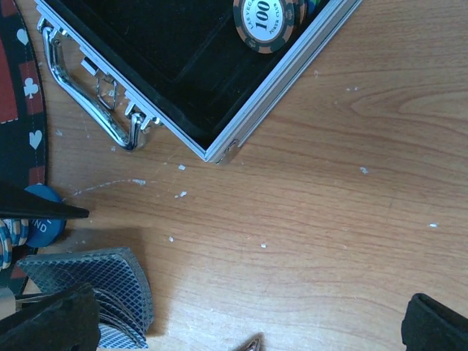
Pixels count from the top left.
Q1. How far are the gripper fingertips from the blue disc at (44, 231)?
A1. 21.1 cm

Q2. In the wrist camera's image, what's the vertical gap between the case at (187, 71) and the gripper's pointing direction?
A2. 5.0 cm up

Q3. Which direction, left or right, aligns the end effector with the case?
A3. Left

Q4. How far past the fingertips, in the pointing direction, is the case?
A4. 13.6 cm

